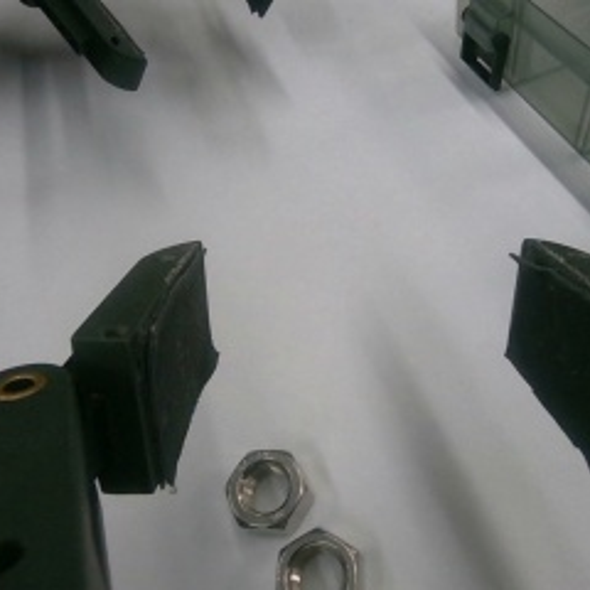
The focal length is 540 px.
the small silver hexagonal steel nut near (264, 463) width across:
2.3 centimeters
sensor-to-small silver hexagonal steel nut near (264, 463) distance:
15.0 centimeters
